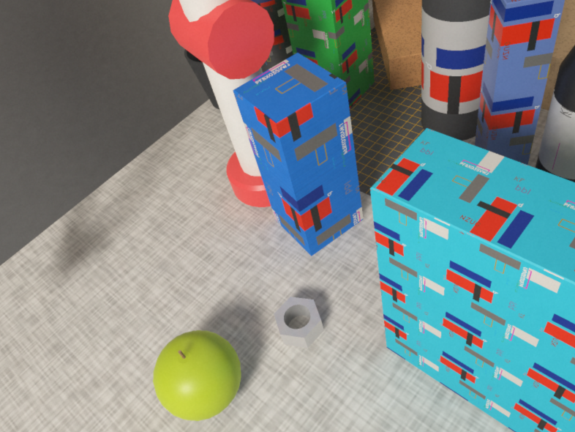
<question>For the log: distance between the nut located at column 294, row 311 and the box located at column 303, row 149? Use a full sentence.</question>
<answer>As the crow flies, the nut located at column 294, row 311 to the box located at column 303, row 149 is 15.2 cm.</answer>
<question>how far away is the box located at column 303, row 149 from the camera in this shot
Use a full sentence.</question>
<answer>The depth at the box located at column 303, row 149 is 42.9 cm.</answer>
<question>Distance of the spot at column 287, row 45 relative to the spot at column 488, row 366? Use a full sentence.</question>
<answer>In the real scene, the spot at column 488, row 366 and the spot at column 287, row 45 are separated by 49.6 cm, point to point.</answer>
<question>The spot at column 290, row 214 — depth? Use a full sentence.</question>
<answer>Seen from the camera, the spot at column 290, row 214 lies at a depth of 50.4 cm.</answer>
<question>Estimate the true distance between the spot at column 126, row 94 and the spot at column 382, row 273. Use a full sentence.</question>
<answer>Between the spot at column 126, row 94 and the spot at column 382, row 273, the distance is 230.8 cm.</answer>
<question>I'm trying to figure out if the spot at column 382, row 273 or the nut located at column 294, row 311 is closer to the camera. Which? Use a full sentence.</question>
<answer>In this photo, of the spot at column 382, row 273 and the nut located at column 294, row 311, the one closer to the camera is the spot at column 382, row 273.</answer>
